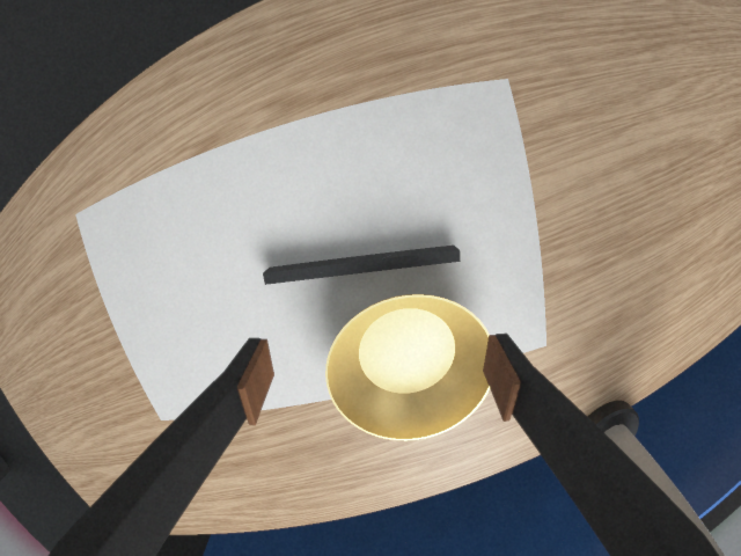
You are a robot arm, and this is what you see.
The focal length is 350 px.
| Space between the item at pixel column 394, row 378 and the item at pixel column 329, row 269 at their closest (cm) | 2.0 |
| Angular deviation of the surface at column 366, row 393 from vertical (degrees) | 39 |
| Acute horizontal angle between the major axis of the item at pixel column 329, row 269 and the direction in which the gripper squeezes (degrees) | 6 |
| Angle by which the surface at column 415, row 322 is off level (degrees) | 0 |
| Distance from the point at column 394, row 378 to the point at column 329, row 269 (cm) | 10.9 |
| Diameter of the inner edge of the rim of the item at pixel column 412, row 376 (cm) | 12.2 |
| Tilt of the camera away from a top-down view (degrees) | 16 |
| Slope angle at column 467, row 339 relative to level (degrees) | 52 |
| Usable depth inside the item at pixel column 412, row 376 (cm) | 3.5 |
